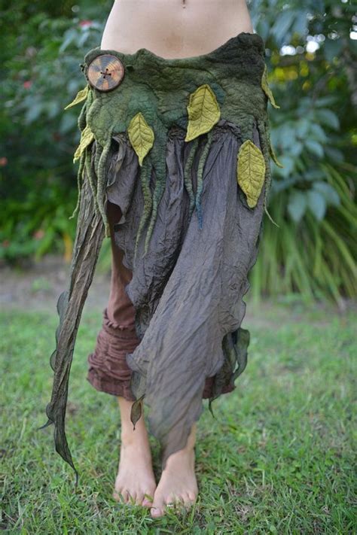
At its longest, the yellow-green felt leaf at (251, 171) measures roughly 0.4 ft.
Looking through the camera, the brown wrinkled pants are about 5.8 ft away.
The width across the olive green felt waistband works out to 1.3 ft.
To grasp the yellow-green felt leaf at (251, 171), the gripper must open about 0.2 ft.
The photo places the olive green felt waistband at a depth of 5.0 ft.
